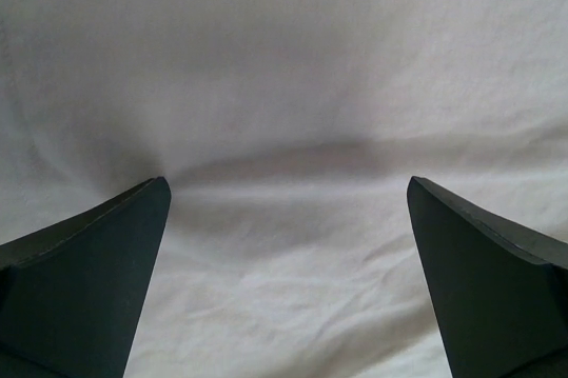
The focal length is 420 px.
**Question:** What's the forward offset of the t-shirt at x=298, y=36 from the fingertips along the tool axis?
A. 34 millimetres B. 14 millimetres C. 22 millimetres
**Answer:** A.

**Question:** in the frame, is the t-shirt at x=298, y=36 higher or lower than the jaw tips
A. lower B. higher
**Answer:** B.

